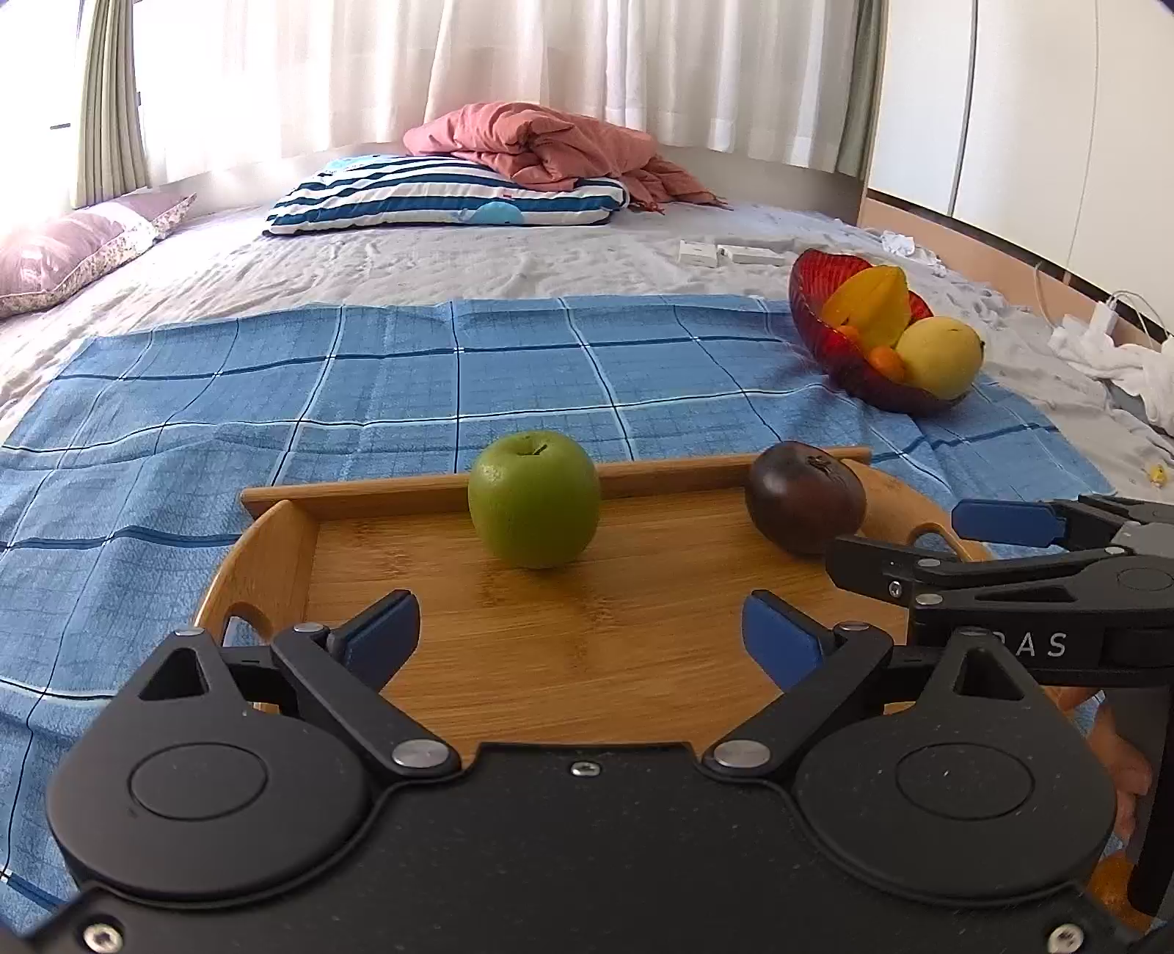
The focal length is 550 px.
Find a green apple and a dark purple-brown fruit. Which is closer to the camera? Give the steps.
Green apple: at (534, 500), depth ≈ 21.9 cm
Dark purple-brown fruit: at (803, 497), depth ≈ 25.1 cm
Compare the depths: 21.9 < 25.1
Closer to the camera: green apple
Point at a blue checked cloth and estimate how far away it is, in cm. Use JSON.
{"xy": [367, 383], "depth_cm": 38.8}
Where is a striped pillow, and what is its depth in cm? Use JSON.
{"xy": [447, 194], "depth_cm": 89.4}
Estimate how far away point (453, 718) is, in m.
0.18
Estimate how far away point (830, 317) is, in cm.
47.3
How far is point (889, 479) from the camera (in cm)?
29.4
